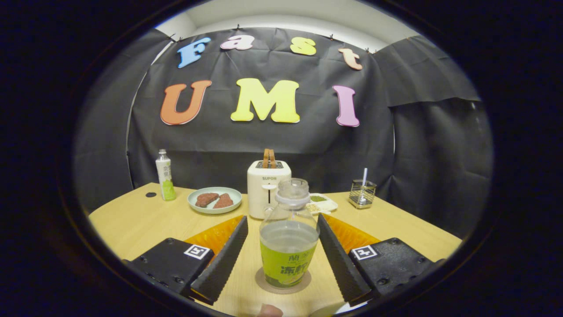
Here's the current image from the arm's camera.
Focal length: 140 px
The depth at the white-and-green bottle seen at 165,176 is 0.35 metres.
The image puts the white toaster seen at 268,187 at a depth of 0.34 metres.
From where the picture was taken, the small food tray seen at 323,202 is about 0.49 metres away.
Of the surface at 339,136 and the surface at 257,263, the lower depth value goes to the surface at 257,263.
